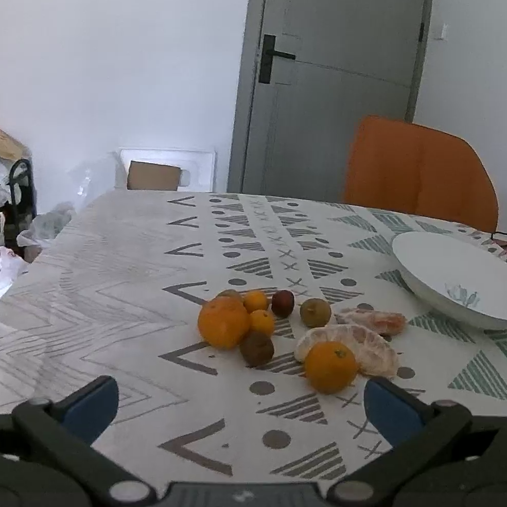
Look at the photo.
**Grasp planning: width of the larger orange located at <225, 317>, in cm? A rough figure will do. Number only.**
4

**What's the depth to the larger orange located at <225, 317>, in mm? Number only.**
292

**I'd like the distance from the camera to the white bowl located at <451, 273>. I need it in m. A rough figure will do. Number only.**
0.46

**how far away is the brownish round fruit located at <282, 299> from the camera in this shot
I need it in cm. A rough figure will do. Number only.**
35

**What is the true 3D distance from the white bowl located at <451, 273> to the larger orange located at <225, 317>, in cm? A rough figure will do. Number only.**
33

